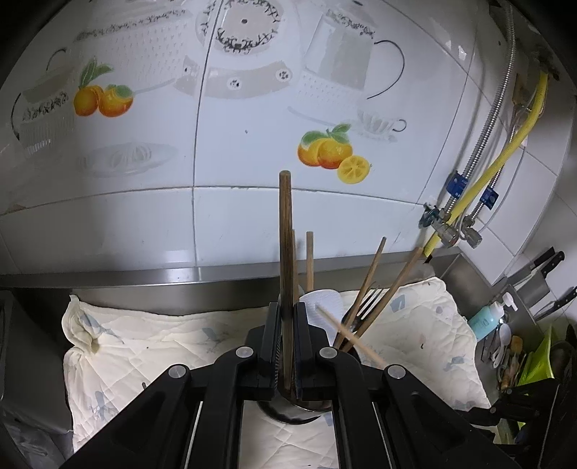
Q: Depth to the spot at column 202, row 383, please.
[A] 1.5 in
[B] 2.6 in
A: [B]
Q: whether the spot at column 130, row 176 is farther from the viewer than the white spoon at pixel column 329, row 300
[A] Yes
[B] No
A: [B]
Q: The spot at column 246, row 231 nearer to the lens than the dark chopstick at pixel column 286, row 252?
[A] Yes
[B] No
A: [B]
Q: Length of the straight line joining the white spoon at pixel column 329, row 300 and the spot at column 304, row 332?
[A] 5.4 in
[B] 10.7 in
A: [A]
